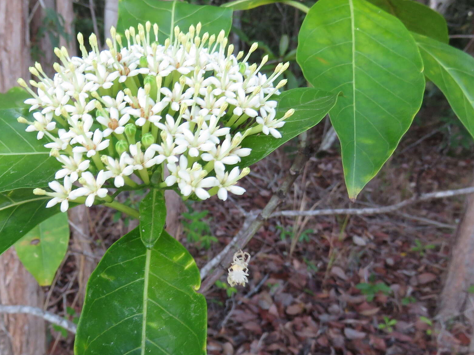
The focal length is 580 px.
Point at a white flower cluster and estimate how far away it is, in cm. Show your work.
Pixel: (152, 115)
Opposite edges: (28, 130), (292, 110)
Size in pixels = sqrt((292 - 28)^2 + (130 - 110)^2) = 265 px
True size ≈ 15.2 cm
Depth = focal length * true size / size in pixels = 580 * 15.2 / 265 = 33.3 cm
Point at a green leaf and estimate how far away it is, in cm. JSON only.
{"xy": [362, 78], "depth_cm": 35.5}
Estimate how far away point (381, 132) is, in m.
0.330
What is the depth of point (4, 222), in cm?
34.7
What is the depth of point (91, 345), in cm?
28.8
